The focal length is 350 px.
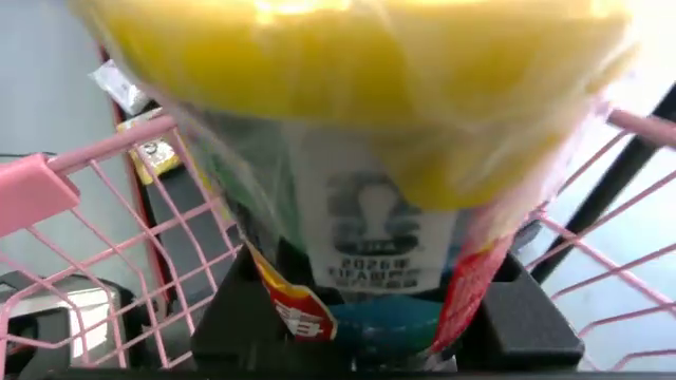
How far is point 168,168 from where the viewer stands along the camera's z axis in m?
0.42

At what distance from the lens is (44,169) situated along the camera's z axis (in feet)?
0.52

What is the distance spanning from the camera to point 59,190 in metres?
0.17

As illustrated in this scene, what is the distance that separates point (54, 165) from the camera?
0.16 meters

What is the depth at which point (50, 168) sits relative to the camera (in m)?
0.16

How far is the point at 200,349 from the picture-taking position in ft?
0.23

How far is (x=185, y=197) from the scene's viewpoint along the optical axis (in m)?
0.40

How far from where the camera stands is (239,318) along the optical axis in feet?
0.25
